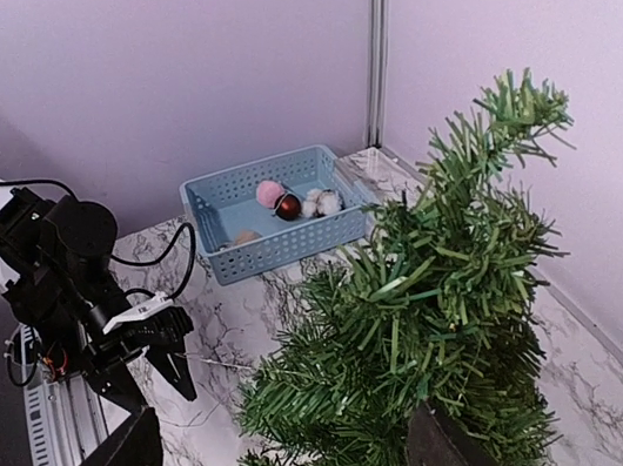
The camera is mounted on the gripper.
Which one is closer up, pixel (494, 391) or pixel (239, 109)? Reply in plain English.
In the depth comparison of pixel (494, 391) and pixel (239, 109), the closer one is pixel (494, 391).
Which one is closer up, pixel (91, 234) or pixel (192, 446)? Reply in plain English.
In the depth comparison of pixel (91, 234) and pixel (192, 446), the closer one is pixel (91, 234).
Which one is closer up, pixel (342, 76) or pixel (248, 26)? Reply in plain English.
In the depth comparison of pixel (342, 76) and pixel (248, 26), the closer one is pixel (248, 26).
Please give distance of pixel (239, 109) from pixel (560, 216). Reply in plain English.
Measured point to point, pixel (239, 109) and pixel (560, 216) are 0.621 meters apart.
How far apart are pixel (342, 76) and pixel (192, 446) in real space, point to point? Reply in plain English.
The vector from pixel (342, 76) to pixel (192, 446) has a length of 0.758 meters.
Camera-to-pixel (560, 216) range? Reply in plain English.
The camera is separated from pixel (560, 216) by 0.585 meters.
